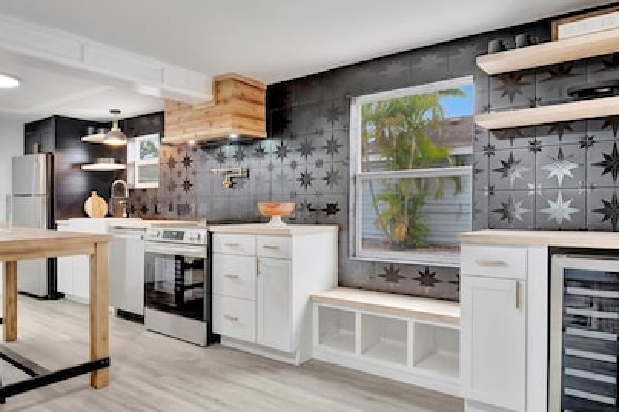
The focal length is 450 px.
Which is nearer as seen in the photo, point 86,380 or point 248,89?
point 86,380

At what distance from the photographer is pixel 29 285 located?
206 inches

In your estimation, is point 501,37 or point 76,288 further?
point 76,288

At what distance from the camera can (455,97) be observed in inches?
130

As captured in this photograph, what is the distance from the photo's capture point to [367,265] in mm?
3574

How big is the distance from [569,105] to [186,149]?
356 centimetres

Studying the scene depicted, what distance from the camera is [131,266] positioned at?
4.25 m

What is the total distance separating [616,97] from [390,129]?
1.48m

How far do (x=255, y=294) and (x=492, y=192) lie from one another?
5.85 ft

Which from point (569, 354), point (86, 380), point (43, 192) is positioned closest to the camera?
point (569, 354)

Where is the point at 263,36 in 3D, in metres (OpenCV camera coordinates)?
(-0.32, -1.14, 2.99)

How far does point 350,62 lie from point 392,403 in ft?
8.07

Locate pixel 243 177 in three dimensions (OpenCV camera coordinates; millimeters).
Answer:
(-657, -278, 4341)

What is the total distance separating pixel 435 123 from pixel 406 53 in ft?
1.86

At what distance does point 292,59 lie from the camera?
3.46 metres

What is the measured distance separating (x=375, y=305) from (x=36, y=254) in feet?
6.90

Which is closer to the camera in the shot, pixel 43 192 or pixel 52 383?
pixel 52 383

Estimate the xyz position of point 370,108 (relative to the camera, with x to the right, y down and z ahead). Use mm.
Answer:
(481, -791, 3698)

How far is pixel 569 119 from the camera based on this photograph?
2711mm

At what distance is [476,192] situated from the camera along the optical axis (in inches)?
123

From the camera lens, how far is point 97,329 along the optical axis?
2742 mm

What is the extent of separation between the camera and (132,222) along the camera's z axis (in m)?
4.35

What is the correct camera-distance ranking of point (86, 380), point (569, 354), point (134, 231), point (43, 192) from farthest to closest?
point (43, 192), point (134, 231), point (86, 380), point (569, 354)
